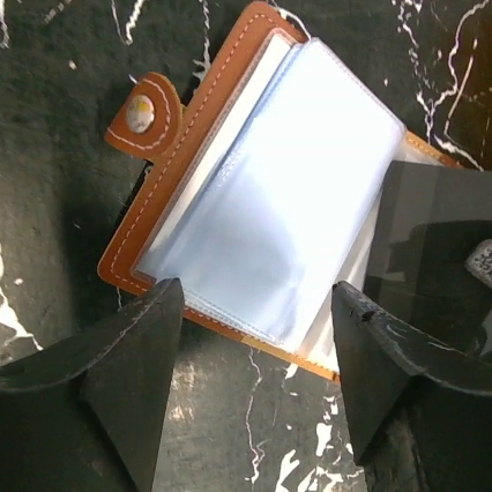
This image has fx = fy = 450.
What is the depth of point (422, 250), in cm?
17.1
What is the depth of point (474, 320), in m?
0.17
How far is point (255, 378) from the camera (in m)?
0.18
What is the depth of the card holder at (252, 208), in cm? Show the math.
Real size ≈ 10.4 cm
Edge pixels: (188, 317), (331, 52)
Size in pixels = √((331 − 188)² + (317 − 52)²) = 301 px
Depth = focal length × real size / size in pixels = 450 × 10.4 / 301 = 15.5 cm
